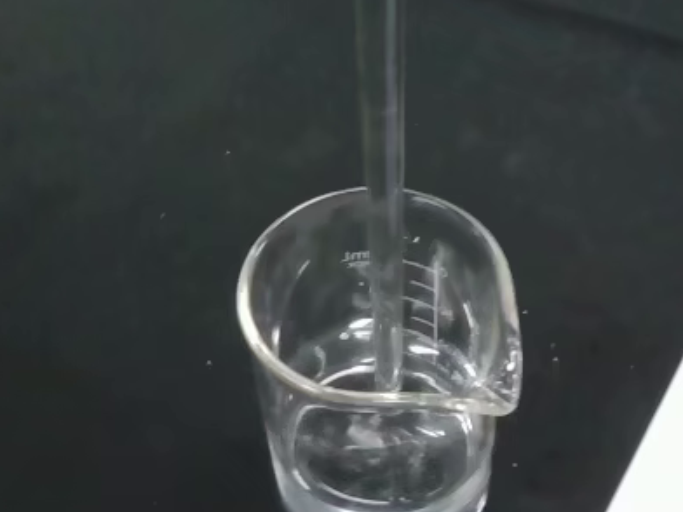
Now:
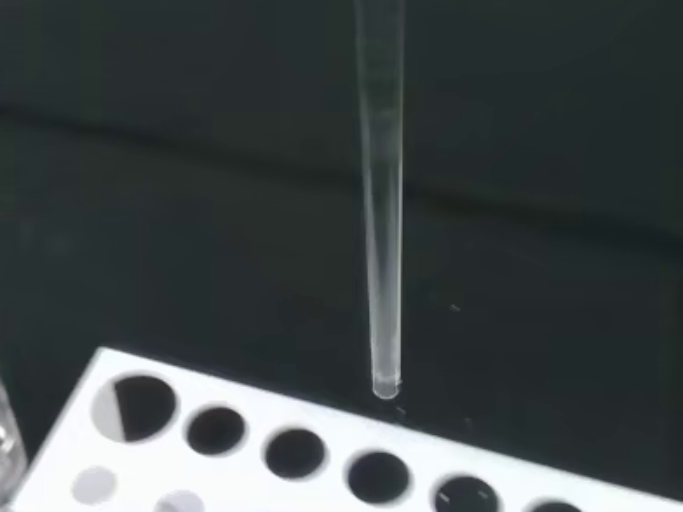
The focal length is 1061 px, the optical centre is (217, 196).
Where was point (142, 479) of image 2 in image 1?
out of view
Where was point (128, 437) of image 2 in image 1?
out of view
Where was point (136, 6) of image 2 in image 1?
out of view
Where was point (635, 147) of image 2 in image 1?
out of view
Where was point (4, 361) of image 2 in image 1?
hidden
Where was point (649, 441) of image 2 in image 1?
out of view
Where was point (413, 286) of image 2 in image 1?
out of view
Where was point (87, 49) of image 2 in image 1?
out of view
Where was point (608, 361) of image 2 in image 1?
out of view
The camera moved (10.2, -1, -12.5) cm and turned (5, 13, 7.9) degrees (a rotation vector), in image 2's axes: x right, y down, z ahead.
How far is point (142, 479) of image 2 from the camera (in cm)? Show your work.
Match in image 1: out of view, so can't triangulate
Depth by eye ≈ 35.5 cm
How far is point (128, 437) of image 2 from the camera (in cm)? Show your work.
Match in image 1: out of view, so can't triangulate
Depth by eye ≈ 39.2 cm
